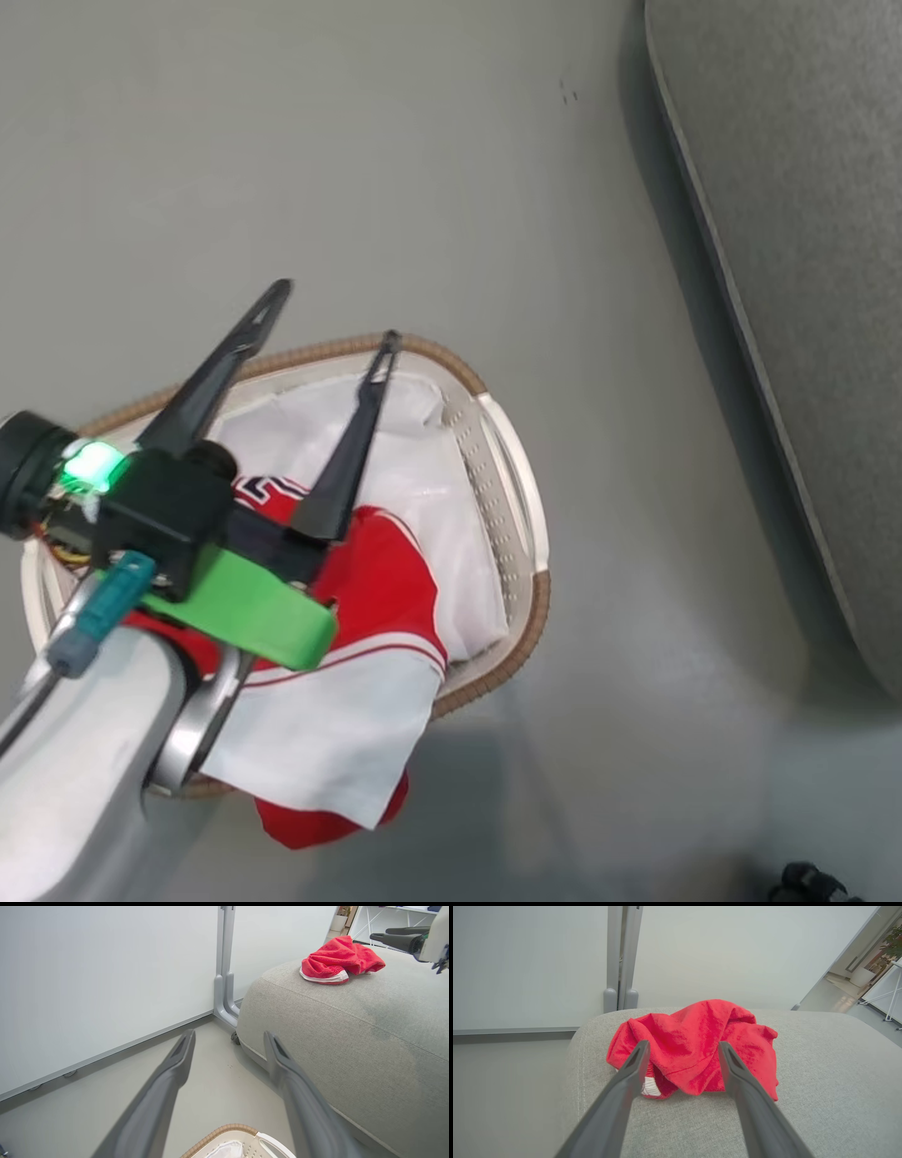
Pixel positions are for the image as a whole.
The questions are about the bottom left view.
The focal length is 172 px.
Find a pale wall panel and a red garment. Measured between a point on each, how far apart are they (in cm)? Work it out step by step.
Pale wall panel: at (87, 975), depth: about 40.6 cm
Red garment: at (333, 958), depth: about 38.0 cm
Difference in the image plane: about 58.3 cm
Depth difference = 40.6 - 38.0 = 2.6 cm
Total distance = sqrt(difference in the image plane^2 + depth difference^2) = sqrt(58.3^2 + 2.6^2) = 58.4 cm
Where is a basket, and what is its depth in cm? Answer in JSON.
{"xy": [224, 1128], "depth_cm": 31.4}
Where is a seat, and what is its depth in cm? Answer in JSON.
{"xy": [351, 1028], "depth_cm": 32.9}
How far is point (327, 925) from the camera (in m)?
1.114
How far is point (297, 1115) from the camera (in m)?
0.063
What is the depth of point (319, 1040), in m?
0.366
